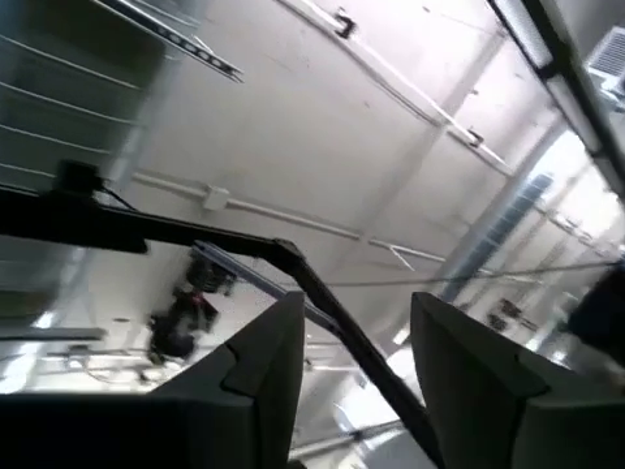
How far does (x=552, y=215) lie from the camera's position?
4.485 metres

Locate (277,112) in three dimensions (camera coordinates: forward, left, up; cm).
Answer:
(221.2, 18.0, 63.6)

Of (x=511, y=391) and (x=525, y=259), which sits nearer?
(x=511, y=391)

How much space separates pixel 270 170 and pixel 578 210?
12.868 feet

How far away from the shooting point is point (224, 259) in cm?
75.8

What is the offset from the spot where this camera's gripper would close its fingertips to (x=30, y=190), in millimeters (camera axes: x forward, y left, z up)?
(448, 383, 76)

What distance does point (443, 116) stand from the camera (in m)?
2.872

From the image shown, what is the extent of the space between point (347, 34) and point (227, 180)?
974 mm

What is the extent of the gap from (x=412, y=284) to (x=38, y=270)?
3.231 m

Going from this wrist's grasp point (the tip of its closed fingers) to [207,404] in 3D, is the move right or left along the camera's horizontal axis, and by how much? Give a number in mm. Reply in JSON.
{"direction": "left", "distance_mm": 22}

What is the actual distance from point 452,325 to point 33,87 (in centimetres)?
142.3

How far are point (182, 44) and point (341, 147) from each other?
4.945ft

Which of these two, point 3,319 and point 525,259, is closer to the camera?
point 3,319

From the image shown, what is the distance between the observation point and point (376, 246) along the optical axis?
3.452 meters

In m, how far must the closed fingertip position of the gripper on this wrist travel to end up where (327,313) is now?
0.691

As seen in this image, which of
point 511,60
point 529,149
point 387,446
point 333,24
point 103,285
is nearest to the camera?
point 333,24

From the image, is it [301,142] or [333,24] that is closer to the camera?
[333,24]

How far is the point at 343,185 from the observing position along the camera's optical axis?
280.5 cm

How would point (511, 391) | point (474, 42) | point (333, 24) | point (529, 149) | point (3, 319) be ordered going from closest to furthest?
point (511, 391)
point (3, 319)
point (333, 24)
point (474, 42)
point (529, 149)

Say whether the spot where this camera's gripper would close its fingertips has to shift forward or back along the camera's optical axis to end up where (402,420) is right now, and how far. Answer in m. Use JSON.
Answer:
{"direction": "forward", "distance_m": 0.546}

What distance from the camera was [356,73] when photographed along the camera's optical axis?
7.544 feet

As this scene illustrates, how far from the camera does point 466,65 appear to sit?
2690 millimetres

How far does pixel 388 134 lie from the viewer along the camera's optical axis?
2731 mm

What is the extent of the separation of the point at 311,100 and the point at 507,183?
211.4 centimetres

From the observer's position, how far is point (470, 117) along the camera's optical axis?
10.015 feet

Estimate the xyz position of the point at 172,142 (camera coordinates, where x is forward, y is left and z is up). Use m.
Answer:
(2.043, 0.674, 0.442)

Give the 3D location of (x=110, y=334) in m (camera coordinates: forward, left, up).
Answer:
(2.521, 1.207, -0.594)
